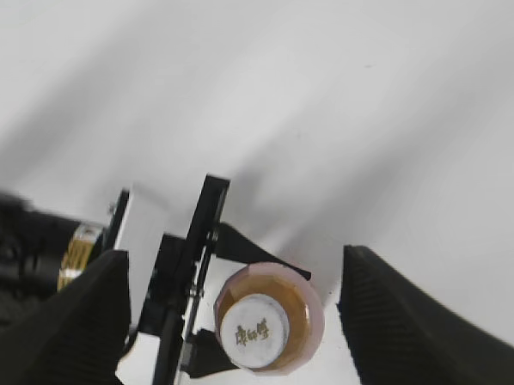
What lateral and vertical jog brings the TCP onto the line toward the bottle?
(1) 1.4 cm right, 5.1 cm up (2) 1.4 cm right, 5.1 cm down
(2)
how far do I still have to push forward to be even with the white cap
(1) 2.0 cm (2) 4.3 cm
(2)
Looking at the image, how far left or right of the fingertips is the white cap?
0.8 cm right
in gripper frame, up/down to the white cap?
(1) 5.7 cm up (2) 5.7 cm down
(2)
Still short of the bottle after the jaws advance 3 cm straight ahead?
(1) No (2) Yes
(2)
